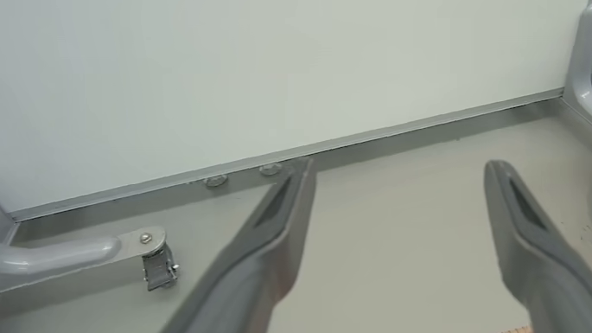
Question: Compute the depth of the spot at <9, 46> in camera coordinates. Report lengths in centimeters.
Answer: Close to 53.7 cm.

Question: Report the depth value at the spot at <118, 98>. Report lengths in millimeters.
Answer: That's 595 mm.

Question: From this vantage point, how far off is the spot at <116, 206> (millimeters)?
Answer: About 778 mm.

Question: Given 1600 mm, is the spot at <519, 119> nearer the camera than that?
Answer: yes

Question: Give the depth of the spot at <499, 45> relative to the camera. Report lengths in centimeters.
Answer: Depth: 61.4 cm.

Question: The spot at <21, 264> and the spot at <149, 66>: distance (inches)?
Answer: They're about 11.2 in apart.

